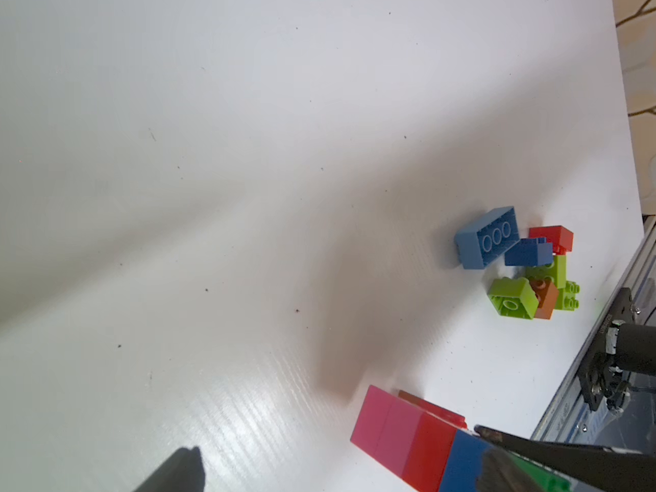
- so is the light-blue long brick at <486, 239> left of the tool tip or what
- No
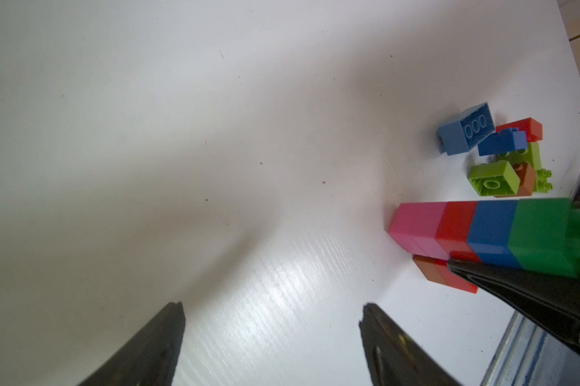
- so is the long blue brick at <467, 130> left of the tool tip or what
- No
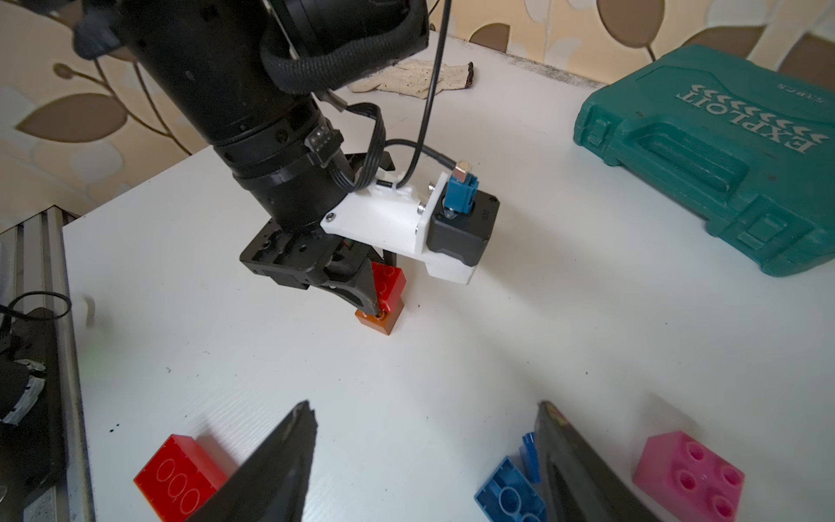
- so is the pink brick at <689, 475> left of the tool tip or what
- No
